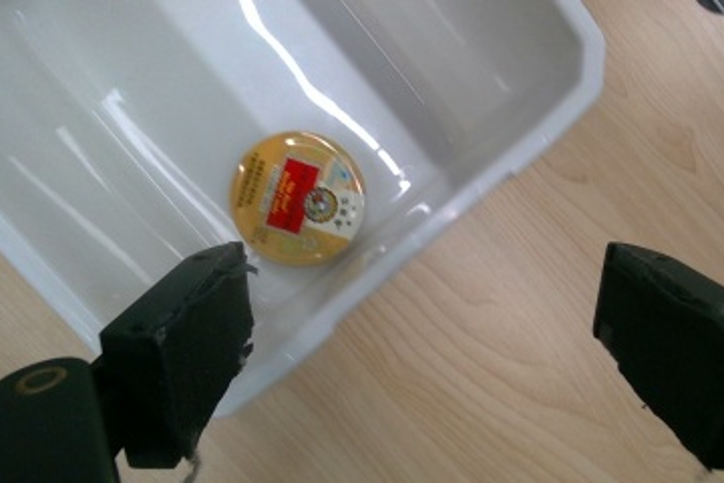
Query: How wide is the round gold candy tin where the fingers would close on it?
Result: 7cm
